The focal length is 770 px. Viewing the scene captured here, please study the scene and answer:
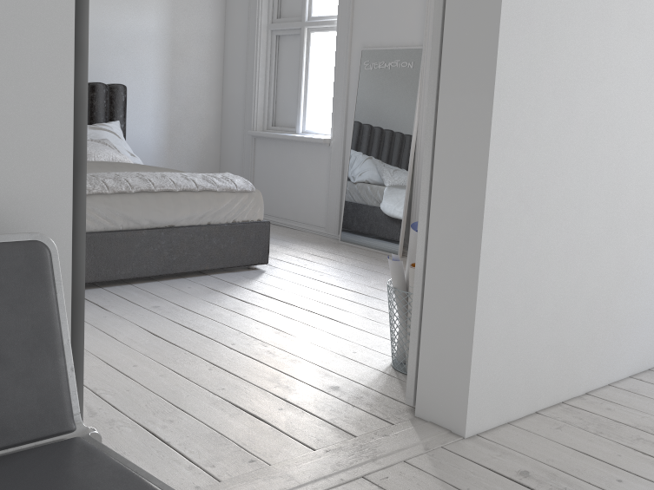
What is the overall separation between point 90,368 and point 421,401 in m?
1.29

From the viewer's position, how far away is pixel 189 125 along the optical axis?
736cm

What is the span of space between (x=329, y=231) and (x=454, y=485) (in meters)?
4.30

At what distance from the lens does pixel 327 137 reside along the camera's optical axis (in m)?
6.52

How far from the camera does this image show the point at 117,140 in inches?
240

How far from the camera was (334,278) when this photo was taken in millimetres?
4858

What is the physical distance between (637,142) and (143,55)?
5034mm

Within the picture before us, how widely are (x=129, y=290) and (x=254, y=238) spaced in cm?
95

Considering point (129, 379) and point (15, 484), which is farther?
point (129, 379)

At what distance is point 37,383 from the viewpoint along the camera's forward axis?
137cm

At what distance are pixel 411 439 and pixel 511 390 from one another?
43 cm

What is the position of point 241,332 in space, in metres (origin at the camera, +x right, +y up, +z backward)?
(-0.40, -0.41, -3.61)

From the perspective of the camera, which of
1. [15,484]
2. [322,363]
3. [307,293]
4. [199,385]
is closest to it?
[15,484]

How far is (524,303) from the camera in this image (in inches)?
105

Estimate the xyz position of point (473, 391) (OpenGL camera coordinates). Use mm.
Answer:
(484, -483, -2551)

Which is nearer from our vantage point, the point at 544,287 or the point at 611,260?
the point at 544,287

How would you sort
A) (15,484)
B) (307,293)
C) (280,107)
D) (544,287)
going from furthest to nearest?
(280,107)
(307,293)
(544,287)
(15,484)

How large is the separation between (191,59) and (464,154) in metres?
5.28

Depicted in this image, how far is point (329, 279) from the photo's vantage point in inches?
190

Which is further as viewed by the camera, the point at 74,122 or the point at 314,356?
the point at 314,356

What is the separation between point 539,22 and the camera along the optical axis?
246 cm

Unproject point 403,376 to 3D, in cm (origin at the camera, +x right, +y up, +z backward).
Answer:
(31, -53, -313)

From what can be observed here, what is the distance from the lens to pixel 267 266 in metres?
5.12
